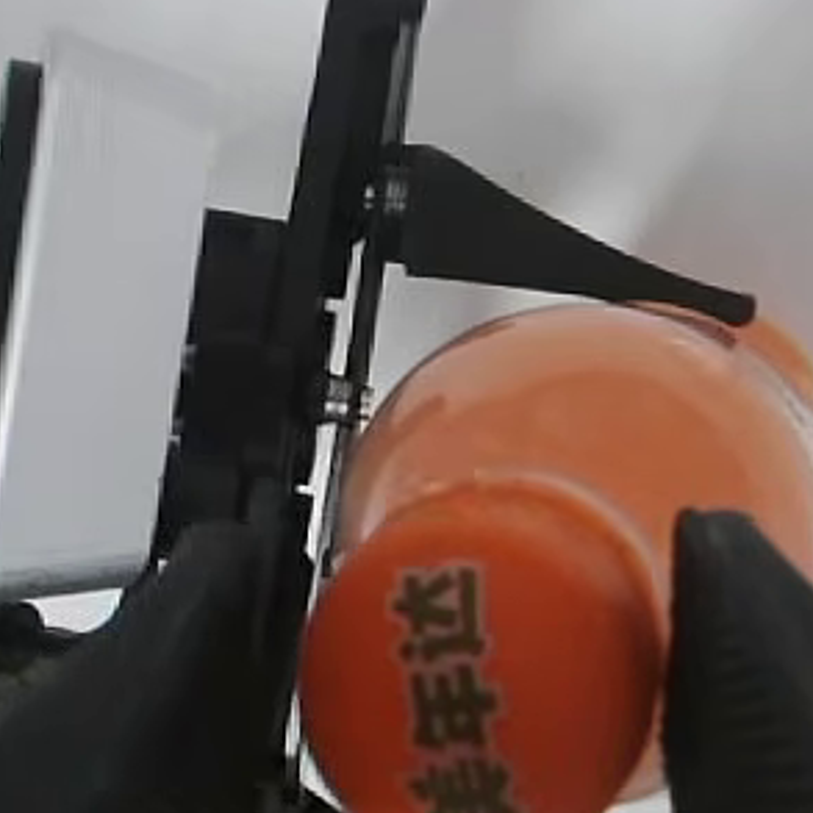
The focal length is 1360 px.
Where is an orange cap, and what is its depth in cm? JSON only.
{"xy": [484, 653], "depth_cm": 10.7}
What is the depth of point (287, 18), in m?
0.365
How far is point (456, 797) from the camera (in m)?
0.107
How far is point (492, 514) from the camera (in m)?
0.110
